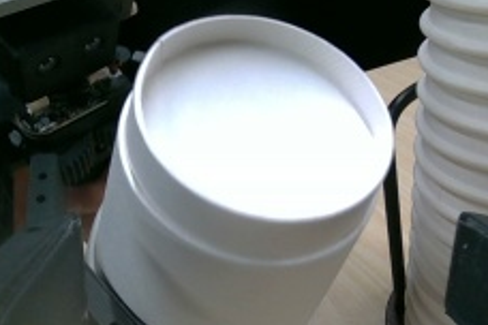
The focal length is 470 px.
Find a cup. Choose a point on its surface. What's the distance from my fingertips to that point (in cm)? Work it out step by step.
Where the fingertips would meet: at (260, 233), depth ≈ 11.2 cm
Cup: at (242, 195), depth ≈ 9.8 cm
Ahead = object depth - fingertip depth = 9.8 - 11.2 = -1.4 cm
Right of the fingertips ≈ -0.5 cm
Down from the fingertips ≈ -0.9 cm
Total distance = sqrt(ahead^2 + right^2 + down^2) = sqrt((-1.4)^2 + (-0.5)^2 + (-0.9)^2) = 1.7 cm
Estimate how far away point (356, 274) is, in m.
0.296
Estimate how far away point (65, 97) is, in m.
0.183
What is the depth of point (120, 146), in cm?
10.6
